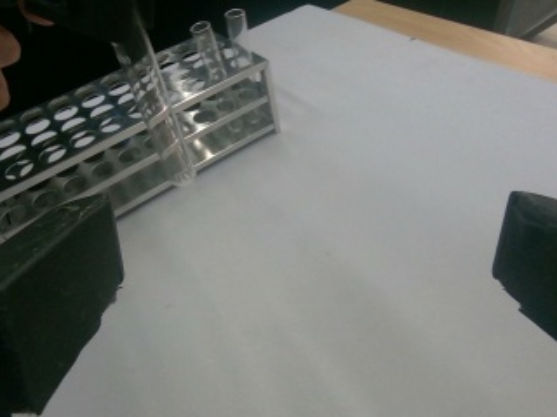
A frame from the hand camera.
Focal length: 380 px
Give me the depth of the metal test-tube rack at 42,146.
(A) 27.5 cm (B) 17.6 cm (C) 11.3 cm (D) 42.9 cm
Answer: A
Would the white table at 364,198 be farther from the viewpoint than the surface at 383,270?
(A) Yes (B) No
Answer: A
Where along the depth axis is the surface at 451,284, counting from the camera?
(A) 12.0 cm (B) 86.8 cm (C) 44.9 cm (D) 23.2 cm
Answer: D
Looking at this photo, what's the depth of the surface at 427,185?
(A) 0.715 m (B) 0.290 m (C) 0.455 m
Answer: B
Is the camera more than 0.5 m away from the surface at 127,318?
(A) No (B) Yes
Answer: A
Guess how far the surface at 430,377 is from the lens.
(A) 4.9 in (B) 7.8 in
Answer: B
